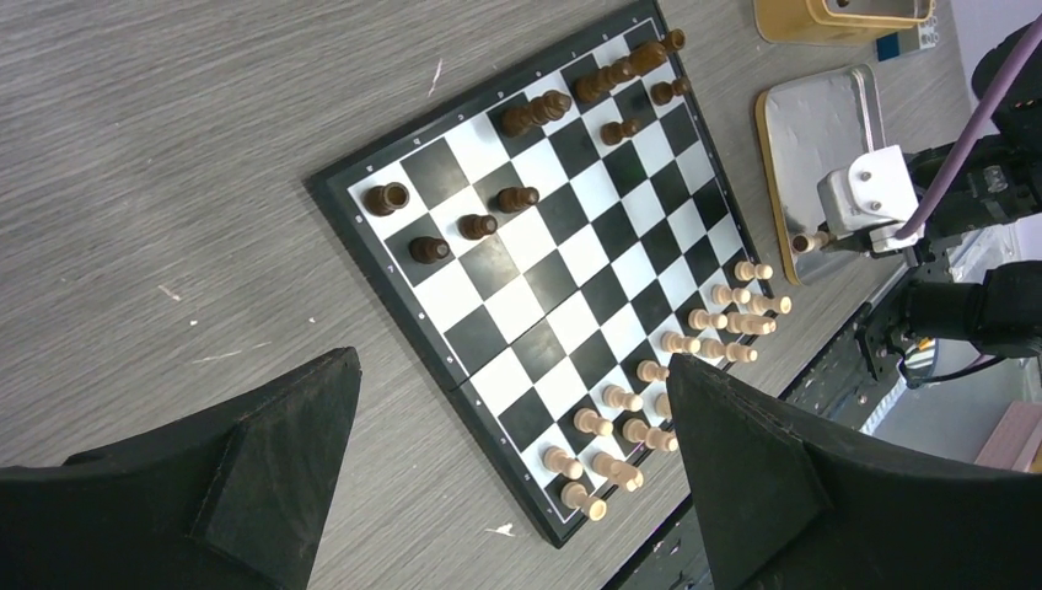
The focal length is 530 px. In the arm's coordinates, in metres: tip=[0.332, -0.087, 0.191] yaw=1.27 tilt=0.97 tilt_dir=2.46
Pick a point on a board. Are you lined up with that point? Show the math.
Board: at (533, 316)
Going straight down, the gripper lands at: (368, 328)
Gap right in the picture ≈ 0.101 m
Gap up in the picture ≈ 0.005 m
Picture right, in the arm's axes = (cos(yaw), sin(yaw)) = (cos(1.27), sin(1.27)) = (0.296, 0.955)
Picture up, in the arm's axes = (-sin(yaw), cos(yaw)) = (-0.955, 0.296)
Move = gap right × picture right + gap up × picture up = 0.101 × (0.296, 0.955) + 0.005 × (-0.955, 0.296) = (0.025, 0.098) m
Target = tip + move = (0.332, -0.087) + (0.025, 0.098) = (0.357, 0.011) m
Distance to move = √(0.025² + 0.098²) = 0.101 m
Lined up (within 0.02 m)? 0.101 ≥ 0.02, so no
